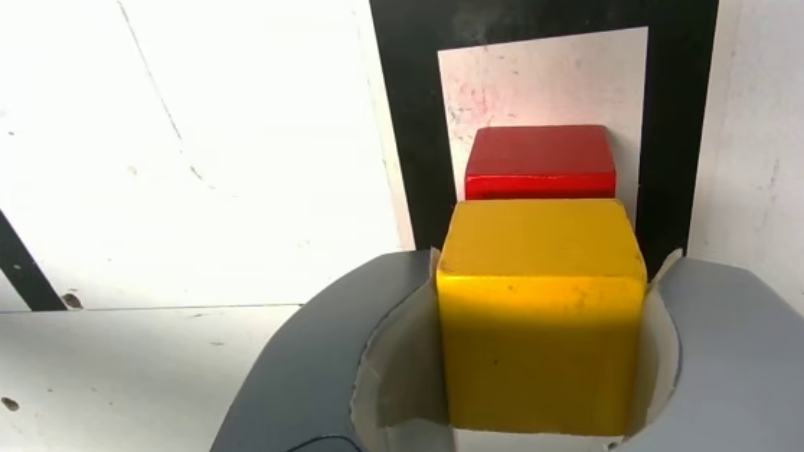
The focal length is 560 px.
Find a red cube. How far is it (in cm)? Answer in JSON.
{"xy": [516, 163], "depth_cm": 15.1}
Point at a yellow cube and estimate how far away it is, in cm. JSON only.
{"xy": [539, 278], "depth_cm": 10.3}
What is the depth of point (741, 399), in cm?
7.0
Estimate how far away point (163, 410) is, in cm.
29.2
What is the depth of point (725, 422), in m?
0.067
